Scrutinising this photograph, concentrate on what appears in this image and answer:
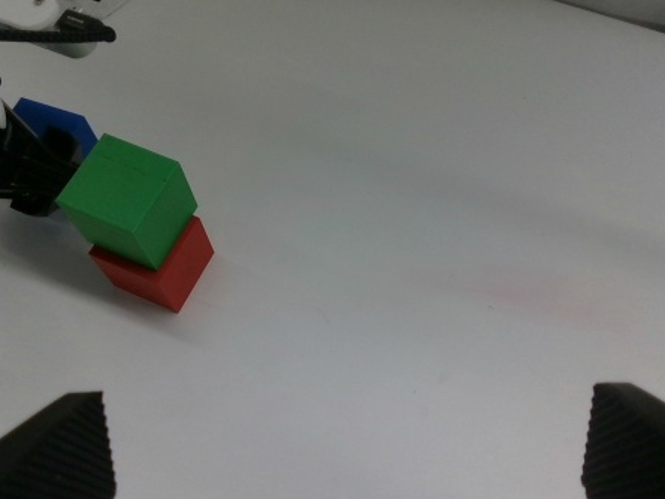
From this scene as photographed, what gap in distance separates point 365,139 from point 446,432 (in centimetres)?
22.2

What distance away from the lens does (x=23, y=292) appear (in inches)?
17.90

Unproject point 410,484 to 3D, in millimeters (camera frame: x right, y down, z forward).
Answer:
(45, 136, 391)

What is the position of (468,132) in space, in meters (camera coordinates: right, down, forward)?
(0.101, -0.087, 0.508)

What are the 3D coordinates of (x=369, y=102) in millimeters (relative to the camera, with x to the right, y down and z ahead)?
(29, -114, 525)

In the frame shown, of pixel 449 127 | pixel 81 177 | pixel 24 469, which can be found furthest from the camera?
pixel 449 127

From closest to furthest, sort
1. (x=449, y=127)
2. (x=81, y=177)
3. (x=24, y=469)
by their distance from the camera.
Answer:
1. (x=24, y=469)
2. (x=81, y=177)
3. (x=449, y=127)

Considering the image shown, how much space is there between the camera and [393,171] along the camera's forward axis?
49.3cm

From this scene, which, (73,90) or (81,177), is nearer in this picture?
(81,177)

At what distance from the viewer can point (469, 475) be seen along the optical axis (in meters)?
0.392

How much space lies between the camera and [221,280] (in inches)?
17.96

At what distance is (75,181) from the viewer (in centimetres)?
38.5

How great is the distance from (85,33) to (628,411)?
1.061 ft

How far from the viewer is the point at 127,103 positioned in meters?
0.532

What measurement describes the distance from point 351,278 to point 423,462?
0.415ft

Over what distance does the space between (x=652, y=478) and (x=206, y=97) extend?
0.484m

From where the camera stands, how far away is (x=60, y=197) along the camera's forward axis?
0.381 meters

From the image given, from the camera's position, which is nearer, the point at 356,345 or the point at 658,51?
the point at 356,345

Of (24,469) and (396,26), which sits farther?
(396,26)

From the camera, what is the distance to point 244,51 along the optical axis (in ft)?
1.823

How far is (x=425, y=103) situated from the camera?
0.522 meters

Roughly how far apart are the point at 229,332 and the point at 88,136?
0.175 meters

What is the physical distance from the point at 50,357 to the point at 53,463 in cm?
36.8
